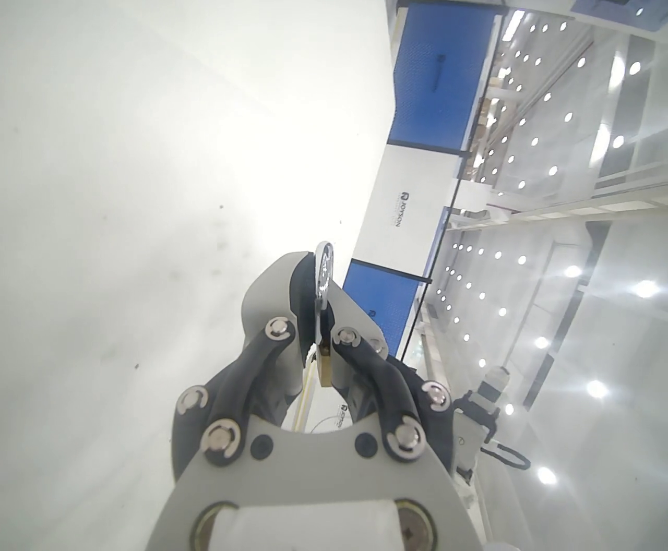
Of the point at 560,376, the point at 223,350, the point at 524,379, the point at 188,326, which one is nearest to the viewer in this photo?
the point at 188,326

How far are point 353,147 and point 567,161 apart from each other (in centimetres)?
572.2

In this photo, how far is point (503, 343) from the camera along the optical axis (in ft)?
16.27

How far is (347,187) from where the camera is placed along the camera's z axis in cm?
39.6

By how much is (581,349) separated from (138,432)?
17.634ft

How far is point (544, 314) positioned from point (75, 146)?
5874 mm

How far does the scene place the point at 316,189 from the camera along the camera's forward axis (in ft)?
0.89

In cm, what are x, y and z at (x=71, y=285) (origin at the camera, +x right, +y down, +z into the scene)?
(-8.6, 0.3, 8.0)

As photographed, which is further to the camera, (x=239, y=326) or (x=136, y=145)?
(x=239, y=326)

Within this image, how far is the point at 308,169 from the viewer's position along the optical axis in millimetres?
235

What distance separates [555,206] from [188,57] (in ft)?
18.76

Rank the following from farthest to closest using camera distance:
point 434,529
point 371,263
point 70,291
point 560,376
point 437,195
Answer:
1. point 560,376
2. point 371,263
3. point 437,195
4. point 70,291
5. point 434,529

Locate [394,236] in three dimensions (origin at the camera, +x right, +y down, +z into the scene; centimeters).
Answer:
(83.6, -47.5, 299.6)

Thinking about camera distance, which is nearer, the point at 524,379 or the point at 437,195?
the point at 437,195

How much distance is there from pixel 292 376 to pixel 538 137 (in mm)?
6727

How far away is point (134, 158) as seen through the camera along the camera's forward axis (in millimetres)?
87

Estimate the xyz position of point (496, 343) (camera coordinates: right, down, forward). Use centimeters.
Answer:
(360.5, 142.5, 511.5)

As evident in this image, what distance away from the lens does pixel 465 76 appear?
2401 millimetres

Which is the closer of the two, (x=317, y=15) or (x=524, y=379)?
(x=317, y=15)

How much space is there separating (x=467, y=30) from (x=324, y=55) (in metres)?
3.41

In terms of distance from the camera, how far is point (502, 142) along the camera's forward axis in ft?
17.69

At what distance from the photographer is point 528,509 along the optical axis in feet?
11.07

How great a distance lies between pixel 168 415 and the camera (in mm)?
153
